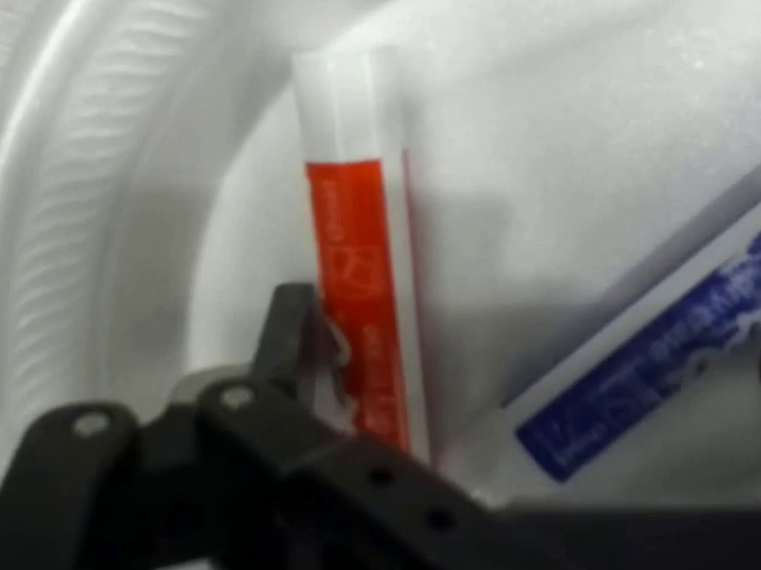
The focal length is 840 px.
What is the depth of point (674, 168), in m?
0.156
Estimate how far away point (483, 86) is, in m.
0.153
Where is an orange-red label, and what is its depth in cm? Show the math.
Pixel: (347, 186)
Endpoints: (325, 310), (395, 303)
Span in pixels = sqrt((395 - 325)**2 + (310 - 303)**2) = 70 px
Physical span ~ 1.2 cm
Depth = focal length * physical span / span in pixels = 840 * 1.2 / 70 = 14.4 cm
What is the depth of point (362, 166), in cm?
14.5
